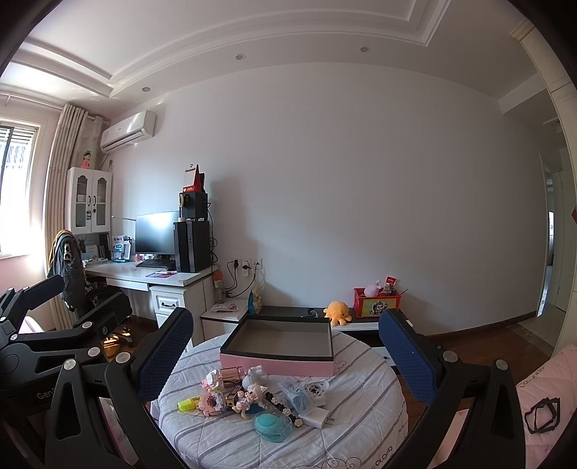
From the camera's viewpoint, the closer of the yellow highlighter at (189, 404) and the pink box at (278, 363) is the yellow highlighter.
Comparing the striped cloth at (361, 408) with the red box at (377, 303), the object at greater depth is the red box.
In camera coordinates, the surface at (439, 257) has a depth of 1522 mm.
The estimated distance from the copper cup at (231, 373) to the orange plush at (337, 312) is 1084 mm.
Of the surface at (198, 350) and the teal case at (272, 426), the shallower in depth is the teal case at (272, 426).
